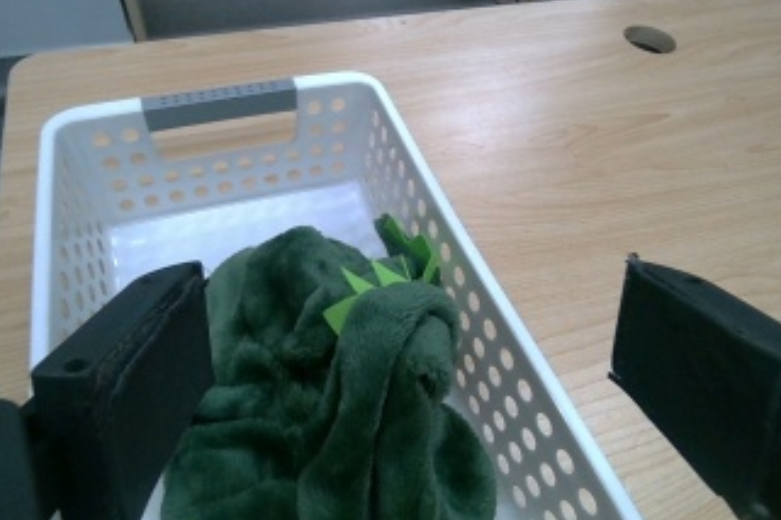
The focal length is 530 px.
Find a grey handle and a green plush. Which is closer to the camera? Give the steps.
Grey handle: pixel (200, 108), depth ≈ 27.4 cm
Green plush: pixel (329, 460), depth ≈ 16.2 cm
Compare the depths: 16.2 < 27.4
Closer: green plush
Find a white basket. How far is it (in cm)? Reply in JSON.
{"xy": [139, 212], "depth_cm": 30.8}
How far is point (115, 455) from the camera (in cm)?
6.6
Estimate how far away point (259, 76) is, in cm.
41.4
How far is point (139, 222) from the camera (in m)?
0.311
